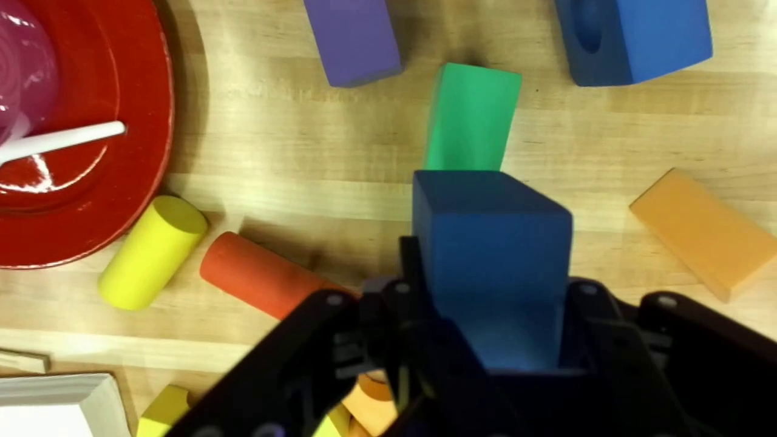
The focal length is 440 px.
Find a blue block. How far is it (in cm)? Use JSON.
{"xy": [635, 40], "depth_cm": 19.9}
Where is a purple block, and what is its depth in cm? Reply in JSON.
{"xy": [349, 22], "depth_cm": 20.5}
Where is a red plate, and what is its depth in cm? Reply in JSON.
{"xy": [76, 195], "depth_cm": 30.5}
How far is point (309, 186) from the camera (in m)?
0.30
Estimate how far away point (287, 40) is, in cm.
28.1
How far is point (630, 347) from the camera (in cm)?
9.4
